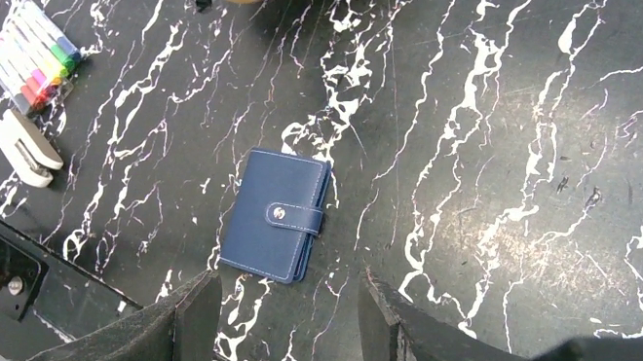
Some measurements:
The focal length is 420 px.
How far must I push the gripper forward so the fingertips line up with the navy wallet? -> 14.2 cm ahead.
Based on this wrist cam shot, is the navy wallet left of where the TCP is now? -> Yes
